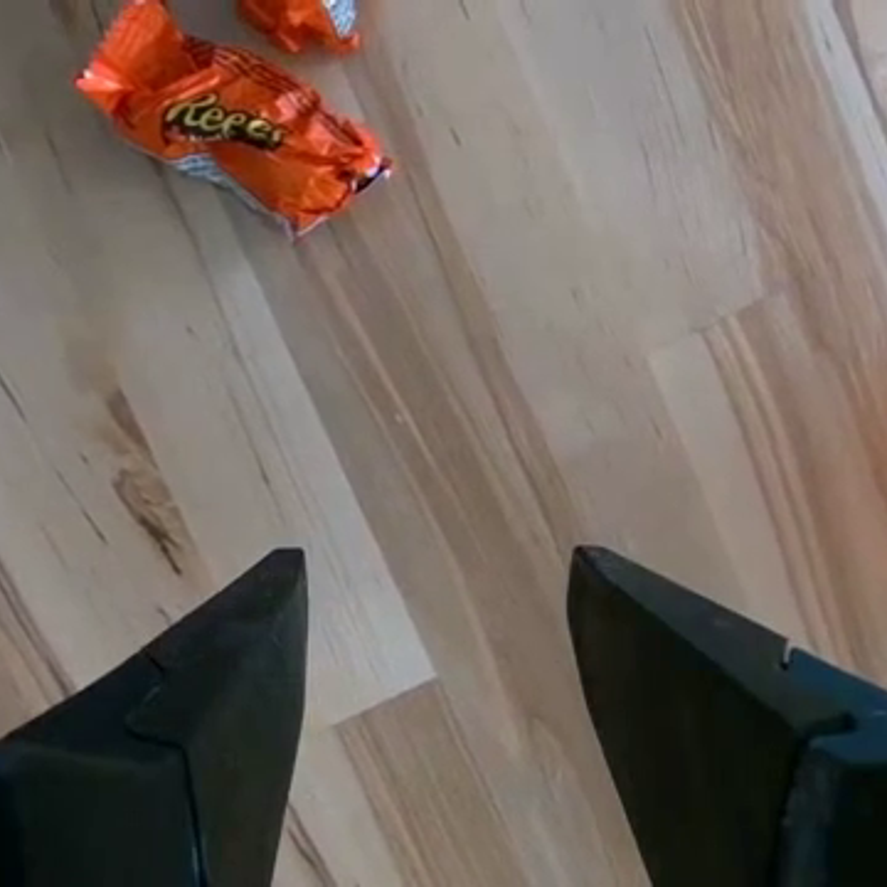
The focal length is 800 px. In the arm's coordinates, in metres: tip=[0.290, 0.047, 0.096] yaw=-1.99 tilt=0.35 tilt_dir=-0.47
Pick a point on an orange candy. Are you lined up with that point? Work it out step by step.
Orange candy: pixel (208, 109)
Spot straight below the gripper: (408, 506)
Offset right in the image ≈ -0.050 m
Offset up in the image ≈ 0.096 m
Image right, in the arm's axes = (cos(yaw), sin(yaw)) = (cos(-1.99), sin(-1.99)) = (-0.407, -0.913)
Image up, in the arm's axes = (-sin(yaw), cos(yaw)) = (0.913, -0.407)
Move = offset right · image right + offset up · image up = -0.050 · (-0.407, -0.913) + 0.096 · (0.913, -0.407) = (0.108, 0.007) m
Target = tip + move = (0.290, 0.047) + (0.108, 0.007) = (0.398, 0.054) m
Length of the move = √(0.108² + 0.007²) = 0.108 m
Lined up (within 0.02 m)? 0.108 ≥ 0.02, so no
